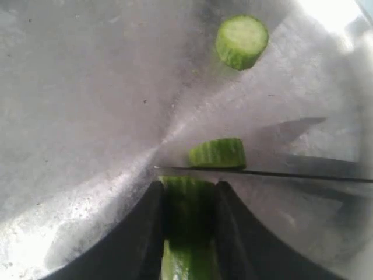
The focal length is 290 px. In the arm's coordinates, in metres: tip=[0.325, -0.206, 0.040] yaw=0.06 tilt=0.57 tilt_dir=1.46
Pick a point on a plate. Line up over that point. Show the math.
Plate: pixel (76, 116)
Going straight down, the gripper lands at: (189, 204)
Gap right in the picture ≈ -0.053 m
Gap up in the picture ≈ 0.040 m
Picture right, in the arm's axes = (cos(yaw), sin(yaw)) = (cos(0.06), sin(0.06)) = (0.998, 0.060)
Picture up, in the arm's axes = (-sin(yaw), cos(yaw)) = (-0.060, 0.998)
Move = gap right × picture right + gap up × picture up = -0.053 × (0.998, 0.060) + 0.040 × (-0.060, 0.998) = (-0.055, 0.037) m
Goal = tip + move = (0.325, -0.206) + (-0.055, 0.037) = (0.270, -0.169) m
Length of the move = √((-0.055)² + 0.037²) = 0.066 m
Lined up before the move (within 0.02 m)? 0.066 ≥ 0.02, so no
